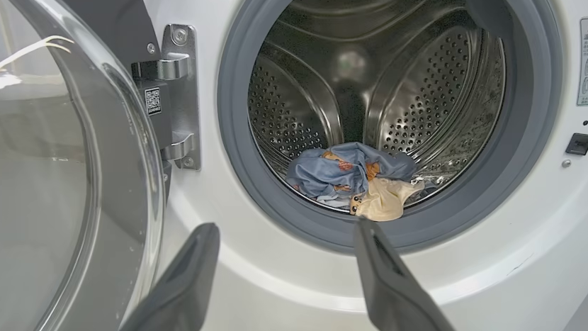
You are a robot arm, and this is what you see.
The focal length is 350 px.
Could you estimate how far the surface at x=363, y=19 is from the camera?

It's roughly 59.2 centimeters from the lens.

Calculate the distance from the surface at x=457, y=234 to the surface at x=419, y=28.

Around 37.4 centimeters.

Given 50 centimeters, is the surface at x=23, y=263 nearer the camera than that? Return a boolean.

true

